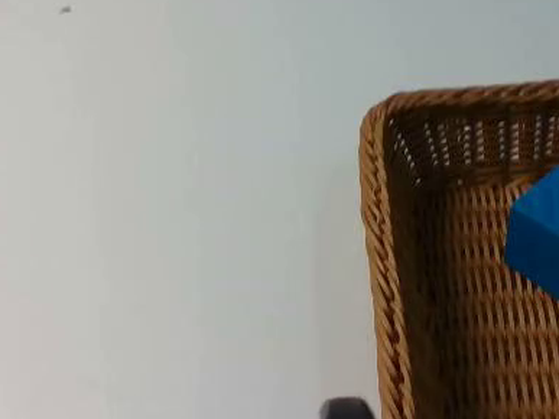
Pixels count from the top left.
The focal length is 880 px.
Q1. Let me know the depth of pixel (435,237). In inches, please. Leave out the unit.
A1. 21.2

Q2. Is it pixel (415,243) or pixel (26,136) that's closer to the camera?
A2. pixel (415,243)

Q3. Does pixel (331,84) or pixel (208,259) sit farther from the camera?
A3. pixel (331,84)

